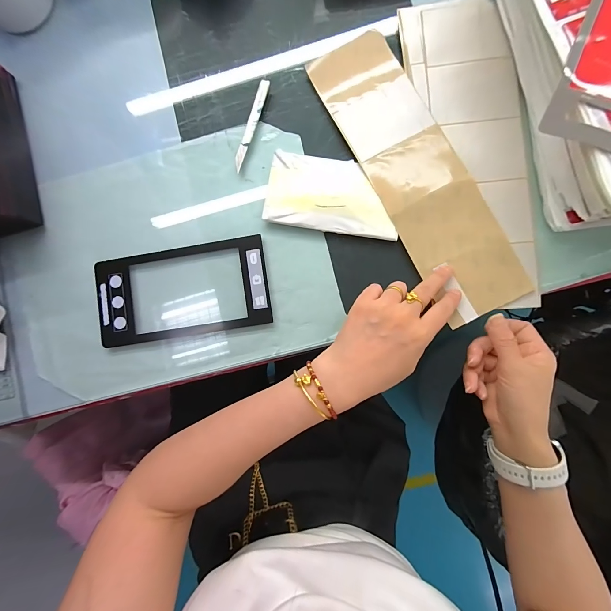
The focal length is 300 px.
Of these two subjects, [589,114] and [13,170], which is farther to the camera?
[13,170]

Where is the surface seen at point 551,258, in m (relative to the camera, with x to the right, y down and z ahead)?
(0.258, -0.049, 0.313)

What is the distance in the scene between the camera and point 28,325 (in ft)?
1.157

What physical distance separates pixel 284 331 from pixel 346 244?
0.119 m

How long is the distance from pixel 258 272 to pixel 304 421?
0.539 feet

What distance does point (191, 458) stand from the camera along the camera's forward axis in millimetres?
271

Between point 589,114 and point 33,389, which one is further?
point 33,389

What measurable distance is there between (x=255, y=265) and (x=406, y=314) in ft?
0.556

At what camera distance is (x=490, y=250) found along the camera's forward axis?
31.4 cm

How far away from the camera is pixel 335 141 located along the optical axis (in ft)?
1.122

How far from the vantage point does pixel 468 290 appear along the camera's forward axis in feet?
1.031

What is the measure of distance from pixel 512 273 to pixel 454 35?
0.274 m

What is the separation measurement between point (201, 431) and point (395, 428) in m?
0.346

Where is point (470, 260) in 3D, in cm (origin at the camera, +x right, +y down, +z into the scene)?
(17.5, -4.7, 31.6)

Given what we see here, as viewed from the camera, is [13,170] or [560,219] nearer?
[560,219]

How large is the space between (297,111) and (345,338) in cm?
27.1

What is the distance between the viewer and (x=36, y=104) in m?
0.394

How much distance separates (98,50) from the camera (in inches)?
17.34

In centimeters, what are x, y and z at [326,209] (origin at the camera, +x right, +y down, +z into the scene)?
(2.3, -10.5, 32.5)

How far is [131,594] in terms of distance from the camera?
0.218 m

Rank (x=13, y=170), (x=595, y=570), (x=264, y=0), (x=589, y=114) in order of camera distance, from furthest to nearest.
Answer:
(x=264, y=0)
(x=13, y=170)
(x=595, y=570)
(x=589, y=114)

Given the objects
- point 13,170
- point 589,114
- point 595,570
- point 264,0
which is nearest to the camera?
point 589,114

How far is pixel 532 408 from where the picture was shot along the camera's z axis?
277mm
